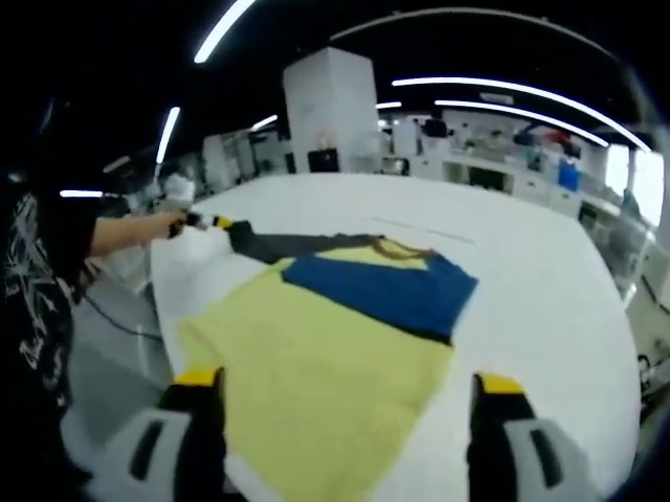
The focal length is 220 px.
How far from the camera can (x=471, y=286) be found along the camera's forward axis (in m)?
0.309

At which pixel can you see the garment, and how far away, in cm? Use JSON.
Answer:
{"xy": [345, 315], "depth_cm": 30.0}

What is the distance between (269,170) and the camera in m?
4.896

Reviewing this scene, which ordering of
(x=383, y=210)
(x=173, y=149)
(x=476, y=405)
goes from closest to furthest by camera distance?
(x=476, y=405) < (x=383, y=210) < (x=173, y=149)

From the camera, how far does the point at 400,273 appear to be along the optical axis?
361 millimetres

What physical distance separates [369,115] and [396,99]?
2940 millimetres

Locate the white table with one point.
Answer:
[545,303]

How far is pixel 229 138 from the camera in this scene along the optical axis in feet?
13.532

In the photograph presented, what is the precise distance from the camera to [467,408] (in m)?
0.162

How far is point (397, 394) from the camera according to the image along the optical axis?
0.630 ft

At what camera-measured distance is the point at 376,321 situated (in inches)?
11.13

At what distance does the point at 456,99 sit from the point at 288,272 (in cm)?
657.1

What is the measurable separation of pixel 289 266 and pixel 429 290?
258 millimetres

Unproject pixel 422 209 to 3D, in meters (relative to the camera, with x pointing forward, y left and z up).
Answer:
(0.624, -0.242, 0.185)

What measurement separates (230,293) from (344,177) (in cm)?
103.3

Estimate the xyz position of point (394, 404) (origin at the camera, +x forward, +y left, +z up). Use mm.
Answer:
(184, -50, -132)

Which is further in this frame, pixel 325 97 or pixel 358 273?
pixel 325 97

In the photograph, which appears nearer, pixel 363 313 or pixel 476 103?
pixel 363 313

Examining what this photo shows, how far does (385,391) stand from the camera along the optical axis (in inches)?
7.76
